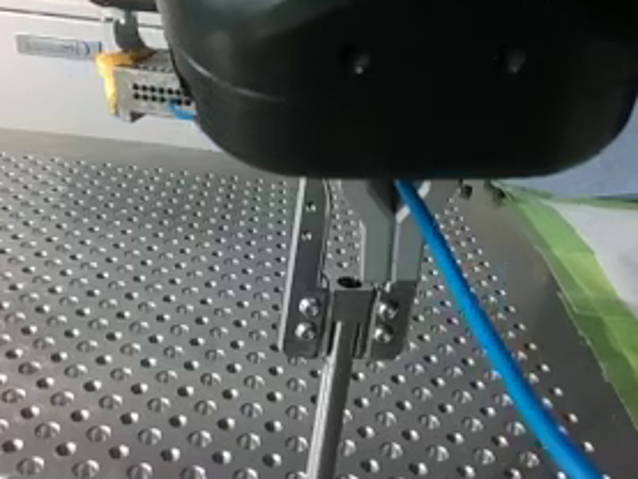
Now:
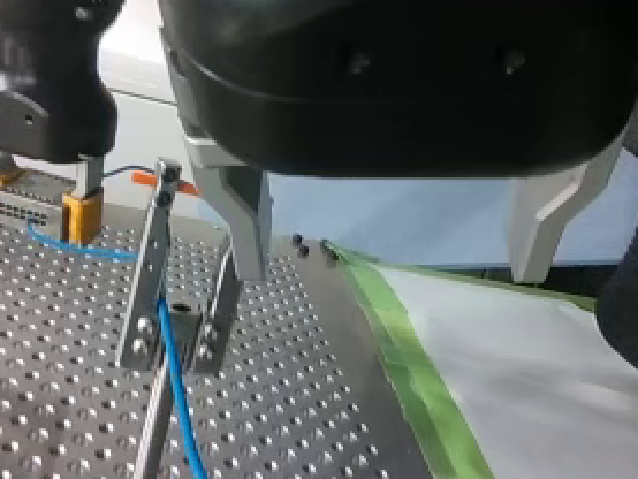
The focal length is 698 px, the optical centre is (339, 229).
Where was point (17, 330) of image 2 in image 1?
[180, 294]
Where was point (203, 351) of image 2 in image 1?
[379, 333]
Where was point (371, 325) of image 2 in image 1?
[553, 271]
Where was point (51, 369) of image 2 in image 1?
[216, 334]
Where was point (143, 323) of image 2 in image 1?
[306, 303]
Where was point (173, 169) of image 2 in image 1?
hidden
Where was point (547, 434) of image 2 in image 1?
out of view
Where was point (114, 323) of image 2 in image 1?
[274, 282]
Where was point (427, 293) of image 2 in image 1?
[612, 228]
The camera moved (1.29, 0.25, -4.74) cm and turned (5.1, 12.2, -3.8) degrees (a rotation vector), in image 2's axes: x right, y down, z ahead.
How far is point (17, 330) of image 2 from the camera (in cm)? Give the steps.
Match in image 1: (180, 294)
Lens distortion: small
Without the rotation = (180, 294) rotated by (-5.1, -12.2, 3.8) degrees = (3, 348)
Parallax in y = 348 - 330 = 18 px
Pixels from centre = 348 - 229 = 119 px
Depth = (focal length × move down - pixels from centre × move ahead) / parallax = (698 × 0.25 - 119 × (-4.74)) / 18 = (174.5 - (-564.06)) / 18 = 738.56 / 18 = 41.0 cm
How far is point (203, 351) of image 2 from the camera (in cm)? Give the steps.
Match in image 1: (379, 333)
Lens distortion: small
Without the rotation = (379, 333) rotated by (-5.1, -12.2, 3.8) degrees = (219, 397)
Parallax in y = 397 - 351 = 46 px
Pixels from centre = 397 - 229 = 168 px
Depth = (focal length × move down - pixels from centre × move ahead) / parallax = (698 × 0.25 - 168 × (-4.74)) / 46 = (174.5 - (-796.32)) / 46 = 970.82 / 46 = 21.1 cm
